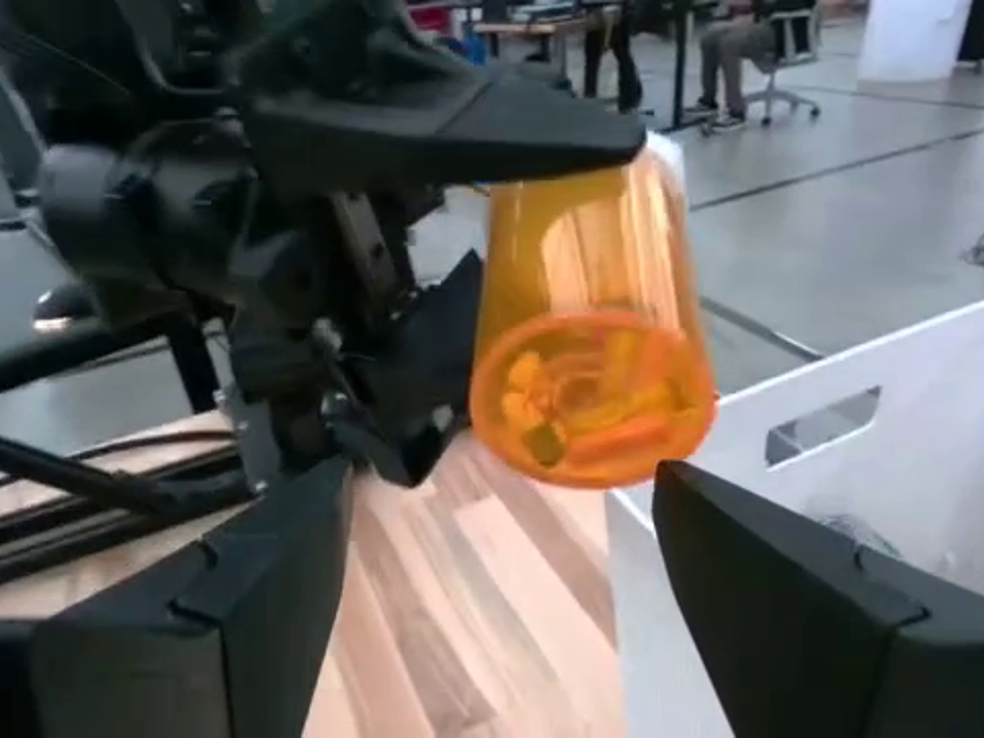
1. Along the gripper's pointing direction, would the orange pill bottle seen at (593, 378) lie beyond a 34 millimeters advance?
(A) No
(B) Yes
(A) No
